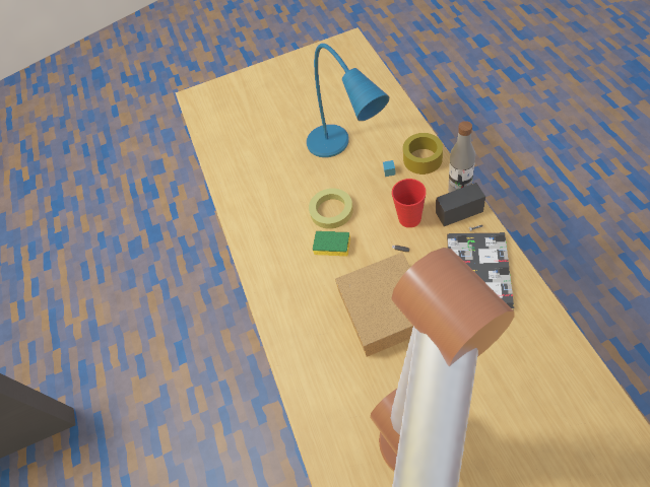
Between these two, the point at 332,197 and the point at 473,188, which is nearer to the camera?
the point at 473,188

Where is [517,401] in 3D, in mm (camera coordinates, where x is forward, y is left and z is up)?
(1035, -392, -322)

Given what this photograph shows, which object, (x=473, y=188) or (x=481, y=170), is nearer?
(x=473, y=188)

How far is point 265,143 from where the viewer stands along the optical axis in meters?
1.54

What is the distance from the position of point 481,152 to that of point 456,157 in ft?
3.41

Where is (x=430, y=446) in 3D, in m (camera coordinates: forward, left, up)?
(0.564, -0.115, -0.223)

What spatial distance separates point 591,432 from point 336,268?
0.65m

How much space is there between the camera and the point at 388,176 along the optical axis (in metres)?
1.40

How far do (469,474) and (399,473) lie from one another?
473mm

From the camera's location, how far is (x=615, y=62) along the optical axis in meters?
2.33

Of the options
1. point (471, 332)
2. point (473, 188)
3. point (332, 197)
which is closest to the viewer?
point (471, 332)

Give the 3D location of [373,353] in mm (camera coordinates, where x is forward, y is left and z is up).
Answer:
(1137, -106, -241)

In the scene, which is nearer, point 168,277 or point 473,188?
point 473,188

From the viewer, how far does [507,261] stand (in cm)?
119.3

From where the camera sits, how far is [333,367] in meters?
1.14

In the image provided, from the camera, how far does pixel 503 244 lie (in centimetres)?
121.9

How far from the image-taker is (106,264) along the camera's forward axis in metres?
2.17

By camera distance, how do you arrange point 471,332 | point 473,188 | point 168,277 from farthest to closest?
point 168,277 → point 473,188 → point 471,332

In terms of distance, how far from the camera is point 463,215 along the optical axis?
4.181 feet

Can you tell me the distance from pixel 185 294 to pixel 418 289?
1.59 m

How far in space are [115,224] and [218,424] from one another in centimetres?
101.2

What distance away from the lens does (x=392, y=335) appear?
1094 millimetres

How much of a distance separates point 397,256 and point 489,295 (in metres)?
0.63
